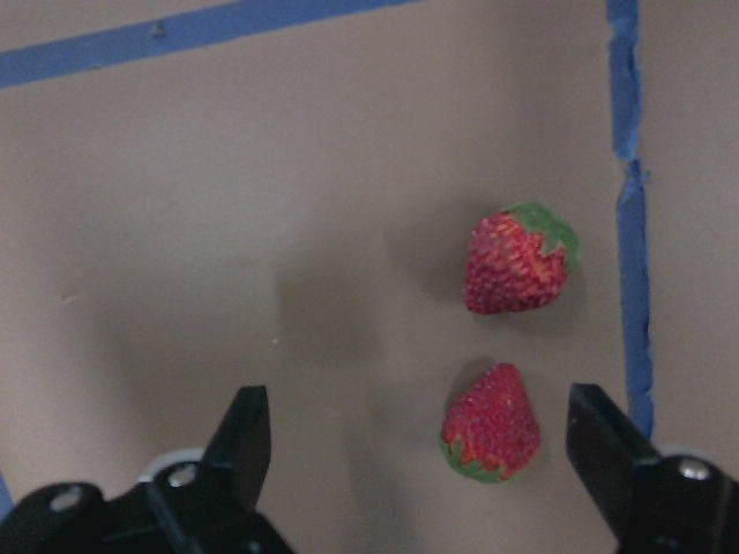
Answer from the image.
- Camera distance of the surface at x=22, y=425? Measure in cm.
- 19.0 centimetres, roughly.
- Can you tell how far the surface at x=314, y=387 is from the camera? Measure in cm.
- The camera is 18.9 centimetres from the surface at x=314, y=387.
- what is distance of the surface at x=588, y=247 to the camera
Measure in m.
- Roughly 0.180 metres.
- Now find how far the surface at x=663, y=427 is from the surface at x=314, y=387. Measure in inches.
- It's about 5.1 inches.
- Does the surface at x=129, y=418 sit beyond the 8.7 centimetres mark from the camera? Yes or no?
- yes
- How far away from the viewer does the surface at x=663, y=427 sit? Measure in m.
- Somewhere near 0.198 metres.
